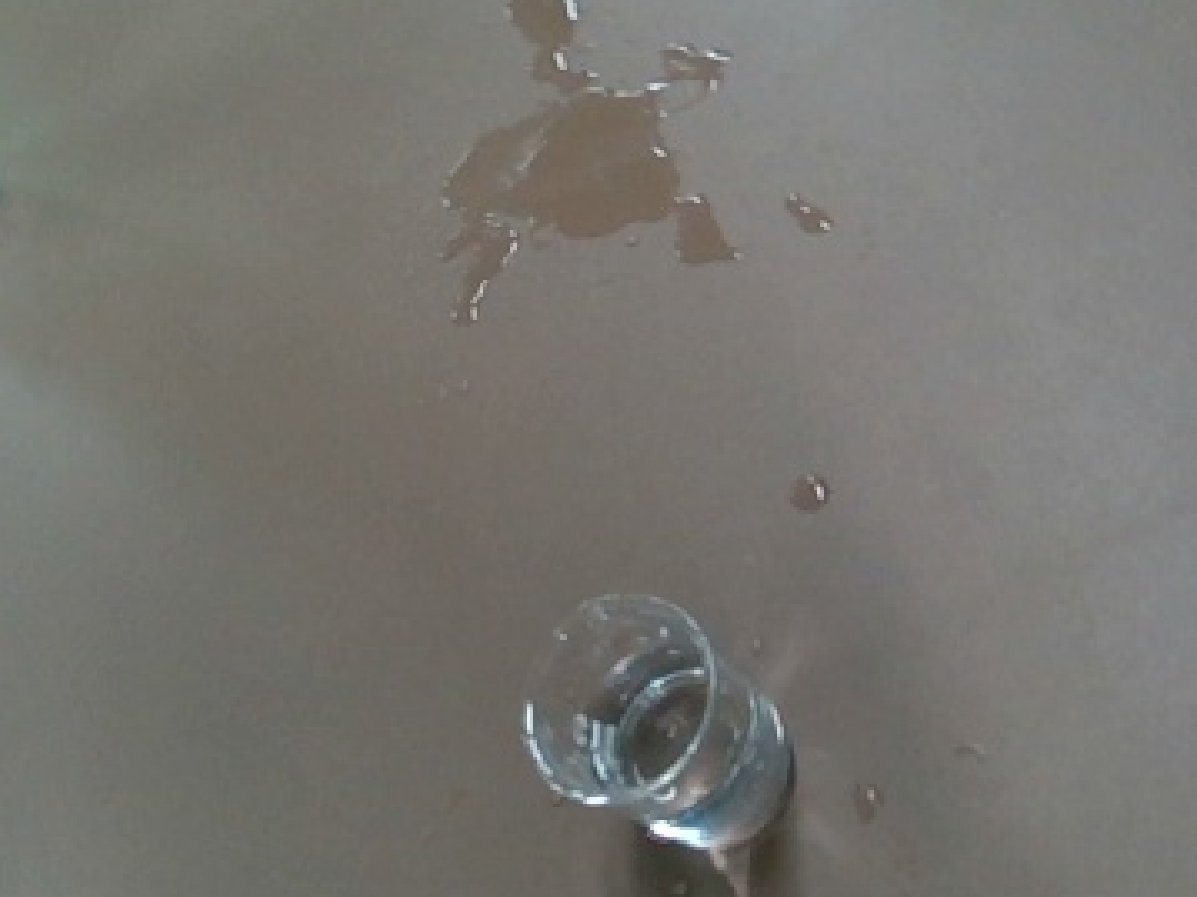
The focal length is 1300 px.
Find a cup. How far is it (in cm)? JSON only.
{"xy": [645, 721], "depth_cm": 34.6}
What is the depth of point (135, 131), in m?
0.611
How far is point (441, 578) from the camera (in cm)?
40.3
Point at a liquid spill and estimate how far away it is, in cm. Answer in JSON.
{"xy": [585, 168], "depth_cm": 46.7}
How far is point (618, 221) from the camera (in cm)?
44.7
